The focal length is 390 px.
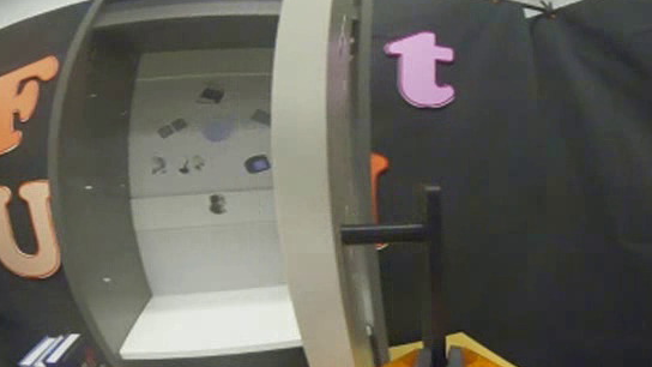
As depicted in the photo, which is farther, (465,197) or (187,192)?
(465,197)

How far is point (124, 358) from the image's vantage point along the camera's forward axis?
488mm

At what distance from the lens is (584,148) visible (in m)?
0.969

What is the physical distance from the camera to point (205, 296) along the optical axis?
0.762 meters

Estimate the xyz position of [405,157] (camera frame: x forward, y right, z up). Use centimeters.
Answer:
(110.7, 22.5, 8.6)

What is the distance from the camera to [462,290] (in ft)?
3.678

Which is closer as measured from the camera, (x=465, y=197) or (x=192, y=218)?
(x=192, y=218)

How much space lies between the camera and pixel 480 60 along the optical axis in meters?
1.148

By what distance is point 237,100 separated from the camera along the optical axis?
0.824 metres

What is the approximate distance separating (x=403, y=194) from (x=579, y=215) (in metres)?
0.542

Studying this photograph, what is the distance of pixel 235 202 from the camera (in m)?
0.818

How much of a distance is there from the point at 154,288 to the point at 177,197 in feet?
0.739

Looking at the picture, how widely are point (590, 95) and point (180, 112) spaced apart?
109.0 cm

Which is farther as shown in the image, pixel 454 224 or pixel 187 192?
pixel 454 224

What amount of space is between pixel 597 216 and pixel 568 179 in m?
0.170

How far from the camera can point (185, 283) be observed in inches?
30.97

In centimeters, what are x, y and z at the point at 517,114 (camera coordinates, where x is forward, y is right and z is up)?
(114.9, 60.2, 27.1)

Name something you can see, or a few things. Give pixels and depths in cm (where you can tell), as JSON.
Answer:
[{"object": "white shelf", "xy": [210, 323], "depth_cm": 61.8}, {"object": "black bar handle", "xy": [433, 260]}, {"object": "grey cabinet", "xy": [102, 169]}]
